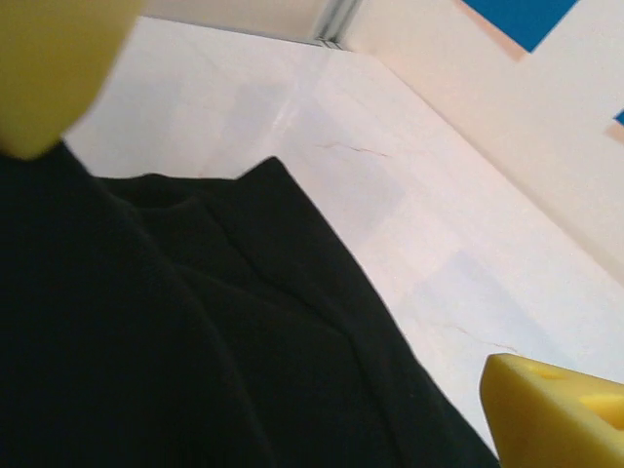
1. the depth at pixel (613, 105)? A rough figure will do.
It's 0.44 m away.
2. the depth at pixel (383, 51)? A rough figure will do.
It's 0.59 m away.
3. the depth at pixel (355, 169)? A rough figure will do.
It's 0.34 m away.
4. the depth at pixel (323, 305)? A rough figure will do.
It's 0.19 m away.
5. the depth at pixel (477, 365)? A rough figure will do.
It's 0.25 m away.
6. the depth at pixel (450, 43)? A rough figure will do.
It's 0.53 m away.
